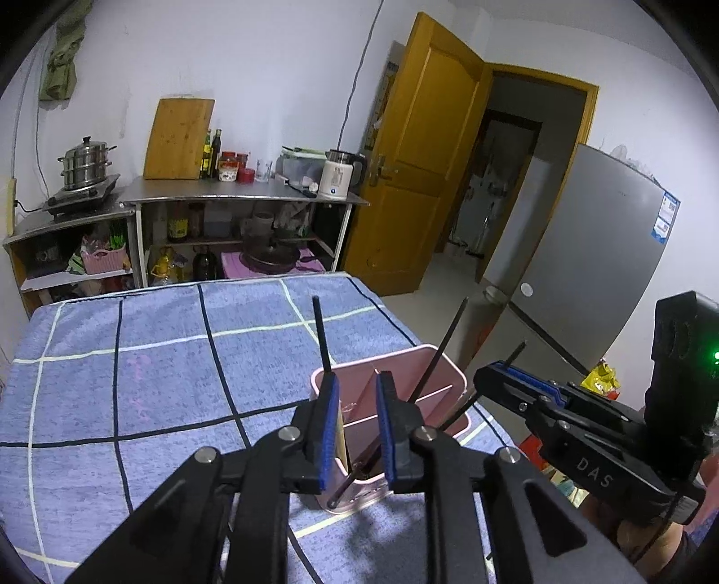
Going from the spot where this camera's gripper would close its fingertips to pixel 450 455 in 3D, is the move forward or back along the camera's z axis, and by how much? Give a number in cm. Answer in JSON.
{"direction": "back", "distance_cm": 6.4}

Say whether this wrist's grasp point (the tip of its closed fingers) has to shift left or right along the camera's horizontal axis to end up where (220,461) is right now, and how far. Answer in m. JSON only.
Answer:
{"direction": "left", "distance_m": 0.039}

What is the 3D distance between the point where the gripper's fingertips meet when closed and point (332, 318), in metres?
0.38

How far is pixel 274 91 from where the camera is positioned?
1.10 meters

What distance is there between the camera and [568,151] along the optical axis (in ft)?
5.62

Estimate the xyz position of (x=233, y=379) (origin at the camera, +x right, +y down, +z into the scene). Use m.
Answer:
(-0.163, 0.095, 0.337)

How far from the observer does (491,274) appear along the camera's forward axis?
281.8 centimetres

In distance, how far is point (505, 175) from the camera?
2.88 m

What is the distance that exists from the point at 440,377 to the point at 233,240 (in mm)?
1374

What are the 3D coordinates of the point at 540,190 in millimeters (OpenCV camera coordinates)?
(1830, -1168, 2102)

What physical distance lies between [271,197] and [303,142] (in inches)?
23.24

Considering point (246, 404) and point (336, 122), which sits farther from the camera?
point (336, 122)

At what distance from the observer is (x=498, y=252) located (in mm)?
2698

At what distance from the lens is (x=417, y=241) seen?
1.89 meters

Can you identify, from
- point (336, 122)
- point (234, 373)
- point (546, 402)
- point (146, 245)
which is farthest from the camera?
point (336, 122)

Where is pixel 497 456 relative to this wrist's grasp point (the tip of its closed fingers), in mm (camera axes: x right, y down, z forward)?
(42, 8, -66)

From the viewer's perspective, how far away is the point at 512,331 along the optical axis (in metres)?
1.06

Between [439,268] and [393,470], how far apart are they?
9.867 ft

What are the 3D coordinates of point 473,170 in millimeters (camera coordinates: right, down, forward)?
(1491, -1746, 2949)

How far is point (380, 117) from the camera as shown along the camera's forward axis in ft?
4.18

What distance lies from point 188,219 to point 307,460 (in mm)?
1480

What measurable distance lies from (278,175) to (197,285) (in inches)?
46.05

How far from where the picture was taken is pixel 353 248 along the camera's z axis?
1605 millimetres

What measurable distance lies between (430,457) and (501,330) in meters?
1.21

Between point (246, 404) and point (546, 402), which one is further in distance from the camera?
point (246, 404)

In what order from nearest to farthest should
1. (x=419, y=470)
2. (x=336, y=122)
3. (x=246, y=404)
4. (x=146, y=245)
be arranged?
1. (x=419, y=470)
2. (x=246, y=404)
3. (x=146, y=245)
4. (x=336, y=122)

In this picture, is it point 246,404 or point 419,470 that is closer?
point 419,470
